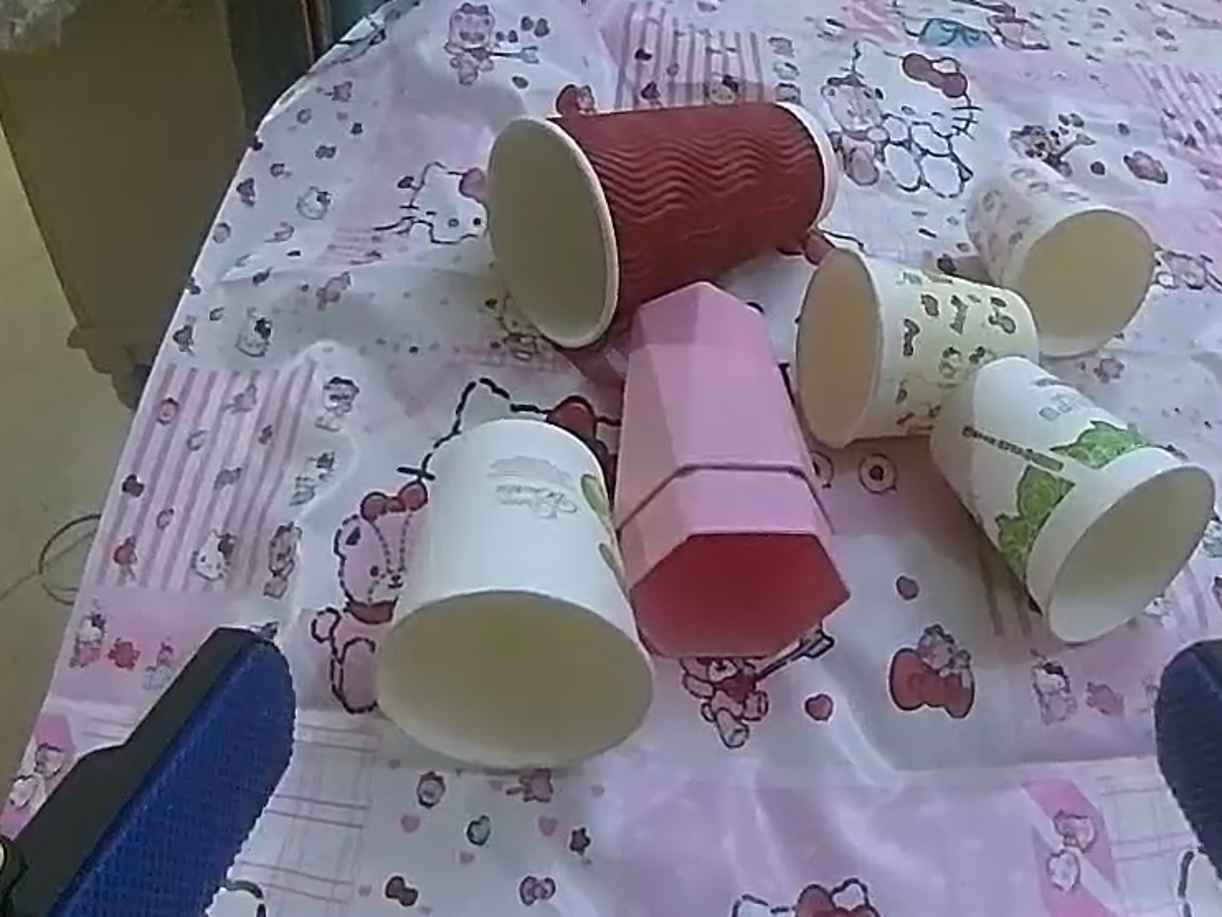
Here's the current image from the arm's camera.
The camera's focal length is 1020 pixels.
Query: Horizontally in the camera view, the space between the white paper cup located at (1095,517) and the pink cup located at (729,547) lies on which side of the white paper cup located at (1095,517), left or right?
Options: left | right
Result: left
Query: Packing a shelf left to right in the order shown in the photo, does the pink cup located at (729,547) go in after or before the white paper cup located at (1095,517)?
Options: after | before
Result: before
